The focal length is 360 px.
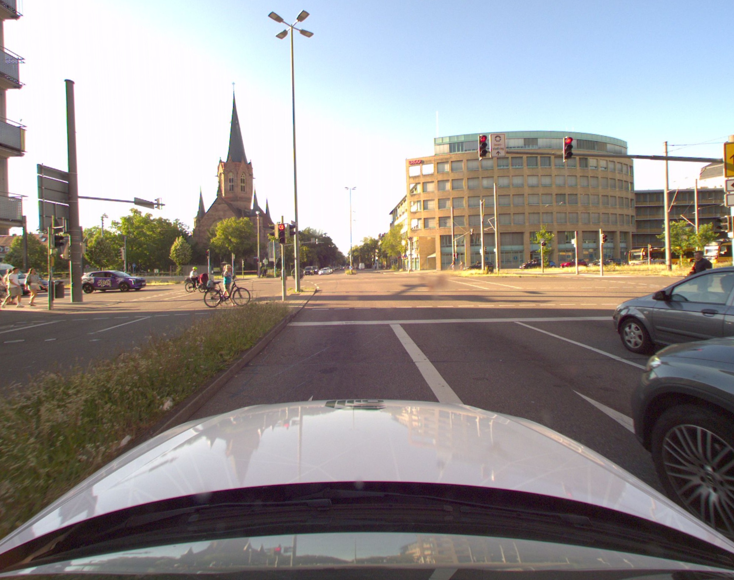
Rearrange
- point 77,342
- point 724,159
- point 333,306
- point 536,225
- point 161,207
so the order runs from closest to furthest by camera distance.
point 77,342
point 333,306
point 724,159
point 161,207
point 536,225

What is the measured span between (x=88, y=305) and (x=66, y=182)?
22.3 feet

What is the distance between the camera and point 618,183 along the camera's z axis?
2890 inches

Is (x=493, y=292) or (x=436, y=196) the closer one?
(x=493, y=292)

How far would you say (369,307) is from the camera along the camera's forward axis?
12169mm

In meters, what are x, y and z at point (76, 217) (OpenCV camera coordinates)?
(-15.36, -3.79, 18.04)

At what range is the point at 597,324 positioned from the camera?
883cm

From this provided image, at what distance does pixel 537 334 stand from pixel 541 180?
6977cm

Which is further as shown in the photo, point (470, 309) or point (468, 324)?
point (470, 309)

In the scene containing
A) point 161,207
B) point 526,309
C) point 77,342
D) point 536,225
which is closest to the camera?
point 77,342

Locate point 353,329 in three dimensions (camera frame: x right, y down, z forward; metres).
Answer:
(-0.33, 0.89, 8.41)

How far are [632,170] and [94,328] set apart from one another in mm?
97744

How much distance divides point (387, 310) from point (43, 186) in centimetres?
1835

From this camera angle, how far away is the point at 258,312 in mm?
9093

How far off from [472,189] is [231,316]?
66.9m

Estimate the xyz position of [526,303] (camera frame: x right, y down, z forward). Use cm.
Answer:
(553, 43, 1284)

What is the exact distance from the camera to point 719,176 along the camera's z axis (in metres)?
14.6

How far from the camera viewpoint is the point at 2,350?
7303mm

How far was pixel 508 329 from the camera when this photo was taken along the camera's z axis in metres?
8.27

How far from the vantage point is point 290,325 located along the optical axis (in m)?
9.08

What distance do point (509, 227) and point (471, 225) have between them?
6.75 m

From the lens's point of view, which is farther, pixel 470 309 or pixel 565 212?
pixel 565 212

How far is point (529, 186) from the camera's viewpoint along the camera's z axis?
67373 millimetres
